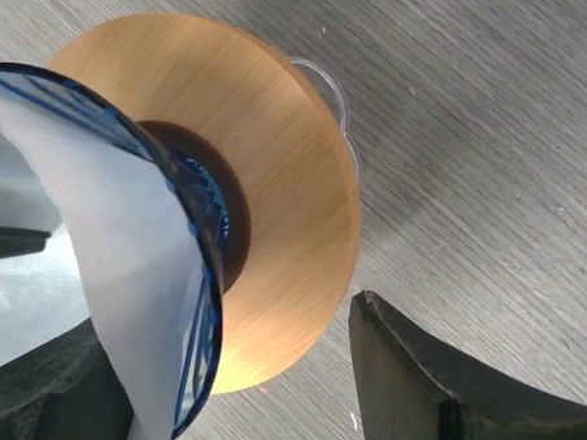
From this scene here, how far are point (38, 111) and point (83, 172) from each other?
16 millimetres

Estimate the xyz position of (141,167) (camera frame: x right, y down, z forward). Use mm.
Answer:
(-29, -10, 108)

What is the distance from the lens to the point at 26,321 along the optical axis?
137mm

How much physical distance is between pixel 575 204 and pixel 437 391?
0.170 meters

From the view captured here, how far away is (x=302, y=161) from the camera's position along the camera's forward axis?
0.503 feet

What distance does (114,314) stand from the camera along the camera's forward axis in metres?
0.099

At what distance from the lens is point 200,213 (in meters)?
0.116

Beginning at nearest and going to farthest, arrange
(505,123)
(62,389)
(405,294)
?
(62,389), (505,123), (405,294)

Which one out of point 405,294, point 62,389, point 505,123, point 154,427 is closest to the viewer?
point 62,389

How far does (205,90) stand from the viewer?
157 mm

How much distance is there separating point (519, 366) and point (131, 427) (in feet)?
0.613

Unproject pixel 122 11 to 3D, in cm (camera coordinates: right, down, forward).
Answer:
(-8.1, -9.9, 26.4)

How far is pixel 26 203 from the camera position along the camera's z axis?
0.451ft

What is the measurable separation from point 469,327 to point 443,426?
183mm

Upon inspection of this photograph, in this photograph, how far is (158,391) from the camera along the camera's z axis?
10.8 centimetres

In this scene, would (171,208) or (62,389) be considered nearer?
(62,389)

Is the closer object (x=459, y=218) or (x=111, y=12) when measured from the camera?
(x=459, y=218)

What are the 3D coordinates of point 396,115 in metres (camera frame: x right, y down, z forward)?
(0.042, -0.043, 0.236)

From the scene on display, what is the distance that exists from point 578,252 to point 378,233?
3.10 inches

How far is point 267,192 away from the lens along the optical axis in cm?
15.9

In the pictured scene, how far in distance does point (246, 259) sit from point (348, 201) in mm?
35

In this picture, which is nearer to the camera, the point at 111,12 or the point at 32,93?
the point at 32,93

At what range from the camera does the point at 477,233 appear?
237 millimetres
